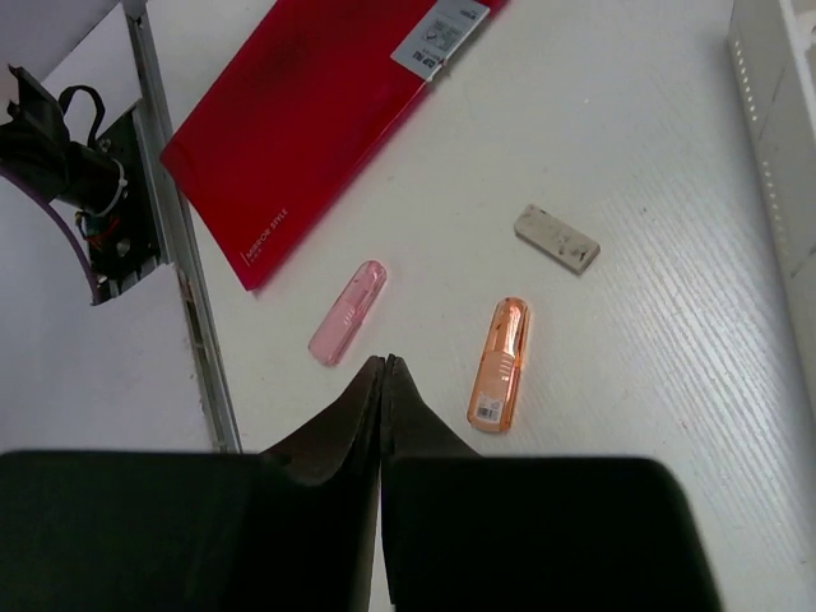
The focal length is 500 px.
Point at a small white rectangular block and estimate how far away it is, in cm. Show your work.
Location: (537, 226)
Endpoints: (521, 216), (591, 260)
Apparent size = sqrt((591 - 521)^2 + (260 - 216)^2) = 83 px
True size ≈ 5.5 cm
Depth = focal length * true size / apparent size = 500 * 5.5 / 83 = 33.1 cm
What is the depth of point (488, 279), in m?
0.34
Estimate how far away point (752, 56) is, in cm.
26.1
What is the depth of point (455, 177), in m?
0.37
